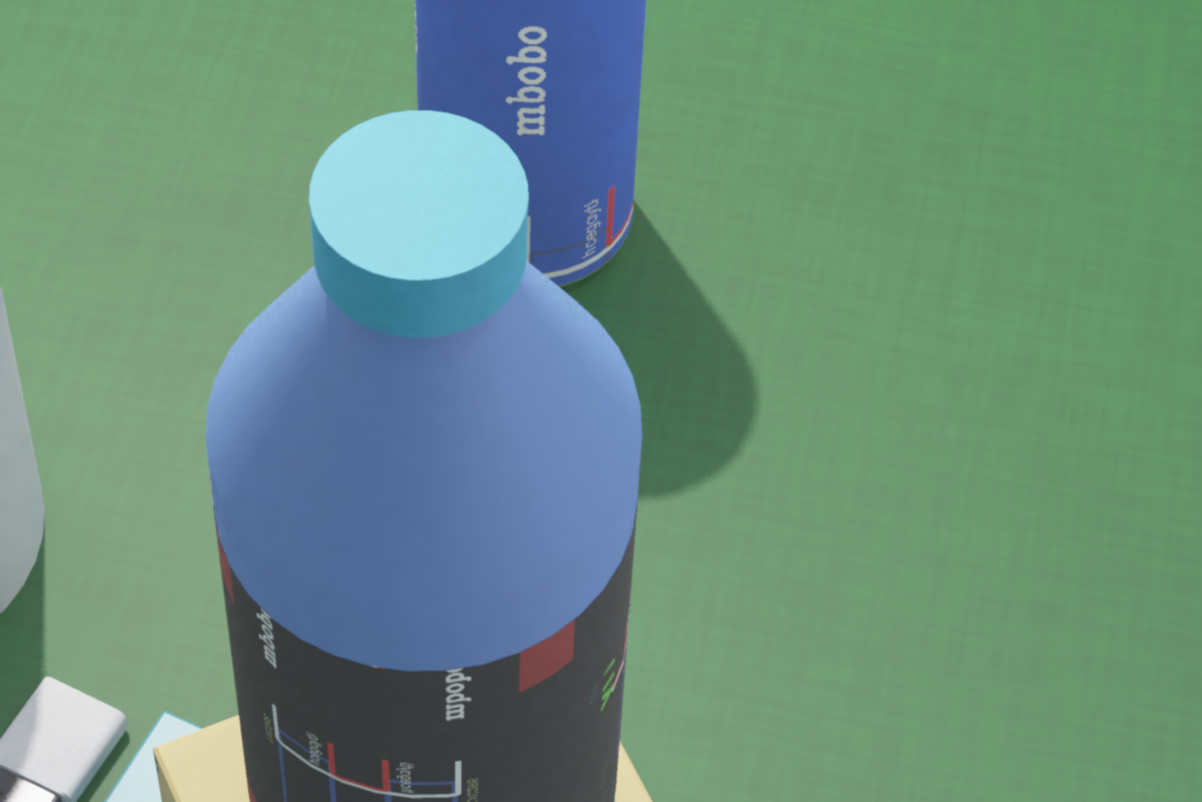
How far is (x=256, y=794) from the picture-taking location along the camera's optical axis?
54.0 cm

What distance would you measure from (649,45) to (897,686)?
0.657ft

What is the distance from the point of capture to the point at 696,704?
0.71 metres

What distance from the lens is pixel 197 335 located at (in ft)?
2.51

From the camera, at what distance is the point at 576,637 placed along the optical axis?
1.584ft

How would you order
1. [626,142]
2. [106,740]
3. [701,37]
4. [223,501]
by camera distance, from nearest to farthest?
[223,501]
[106,740]
[626,142]
[701,37]

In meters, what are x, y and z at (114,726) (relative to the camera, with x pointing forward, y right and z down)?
(0.693, -0.107, 0.072)

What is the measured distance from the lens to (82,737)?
69.0cm

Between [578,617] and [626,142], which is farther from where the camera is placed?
[626,142]

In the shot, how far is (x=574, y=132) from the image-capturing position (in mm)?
726

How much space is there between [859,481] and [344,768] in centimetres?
26.8

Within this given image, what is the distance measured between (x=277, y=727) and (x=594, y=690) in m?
0.05

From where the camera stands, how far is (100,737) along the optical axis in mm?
691

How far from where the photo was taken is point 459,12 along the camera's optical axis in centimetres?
69.7

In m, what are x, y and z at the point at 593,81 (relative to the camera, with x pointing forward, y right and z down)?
(0.714, -0.002, -0.072)

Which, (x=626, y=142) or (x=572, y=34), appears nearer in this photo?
(x=572, y=34)

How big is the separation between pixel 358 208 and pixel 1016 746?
0.32 metres

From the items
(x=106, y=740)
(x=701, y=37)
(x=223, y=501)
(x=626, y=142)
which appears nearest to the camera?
(x=223, y=501)

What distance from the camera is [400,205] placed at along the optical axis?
43.1cm

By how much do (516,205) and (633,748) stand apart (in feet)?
0.95

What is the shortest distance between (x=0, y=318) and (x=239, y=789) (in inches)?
5.39

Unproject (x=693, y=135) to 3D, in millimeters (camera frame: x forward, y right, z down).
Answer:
(807, 24, -68)
